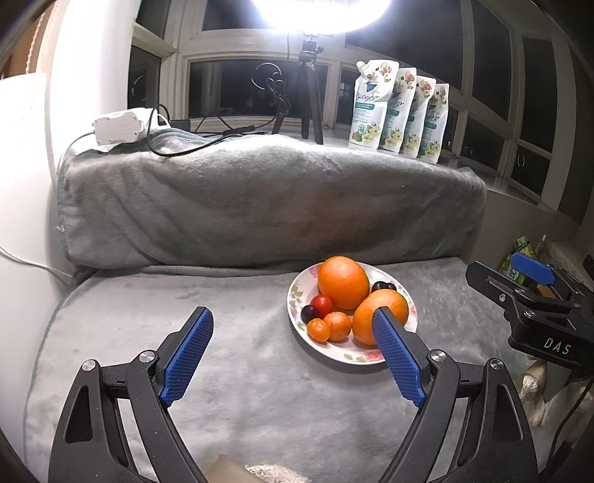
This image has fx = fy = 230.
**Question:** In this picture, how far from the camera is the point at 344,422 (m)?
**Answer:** 0.177 metres

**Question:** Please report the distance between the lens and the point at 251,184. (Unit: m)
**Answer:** 0.278 metres

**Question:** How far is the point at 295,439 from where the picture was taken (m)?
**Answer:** 0.161 metres

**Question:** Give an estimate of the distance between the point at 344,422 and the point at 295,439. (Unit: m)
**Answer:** 0.053 metres

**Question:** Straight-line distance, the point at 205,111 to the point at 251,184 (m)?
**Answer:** 0.888 metres

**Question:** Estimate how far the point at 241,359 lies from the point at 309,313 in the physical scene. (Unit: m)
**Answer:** 0.098 metres

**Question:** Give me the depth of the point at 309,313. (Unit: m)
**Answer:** 0.262 metres

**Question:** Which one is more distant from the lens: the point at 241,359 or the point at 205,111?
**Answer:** the point at 205,111

